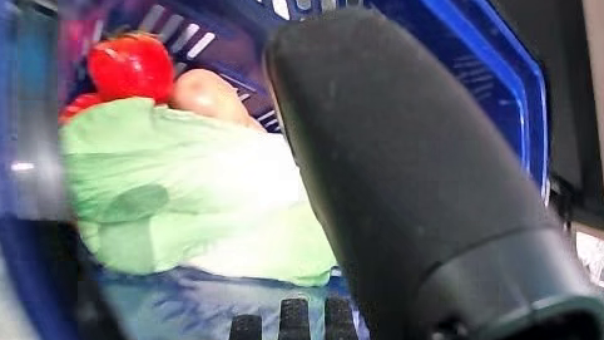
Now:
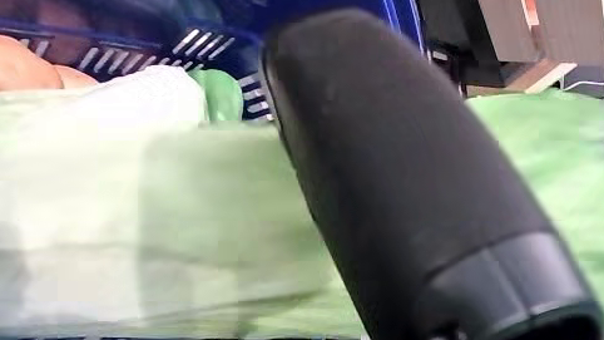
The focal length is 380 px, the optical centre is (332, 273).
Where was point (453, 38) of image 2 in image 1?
[570, 178]
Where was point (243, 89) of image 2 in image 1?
hidden
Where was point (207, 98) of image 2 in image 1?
hidden
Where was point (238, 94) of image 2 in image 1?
hidden
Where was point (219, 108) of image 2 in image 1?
hidden
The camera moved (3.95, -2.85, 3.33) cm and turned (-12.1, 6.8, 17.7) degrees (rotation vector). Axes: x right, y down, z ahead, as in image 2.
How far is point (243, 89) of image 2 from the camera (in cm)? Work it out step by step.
Same point in image 1: hidden, so can't triangulate
Depth ~ 43.8 cm
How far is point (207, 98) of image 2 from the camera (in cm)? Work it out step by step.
Same point in image 1: hidden, so can't triangulate
Depth ~ 39.6 cm
